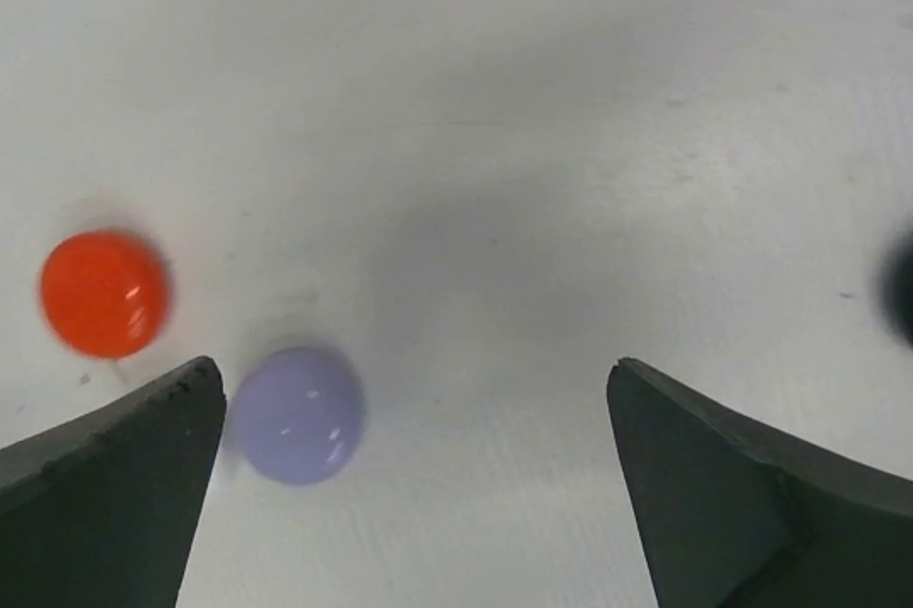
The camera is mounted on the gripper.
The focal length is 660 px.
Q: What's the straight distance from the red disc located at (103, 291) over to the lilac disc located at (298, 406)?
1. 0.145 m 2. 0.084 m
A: 2
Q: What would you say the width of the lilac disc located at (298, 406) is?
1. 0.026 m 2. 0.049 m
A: 2
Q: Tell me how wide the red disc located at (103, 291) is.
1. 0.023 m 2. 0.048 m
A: 2
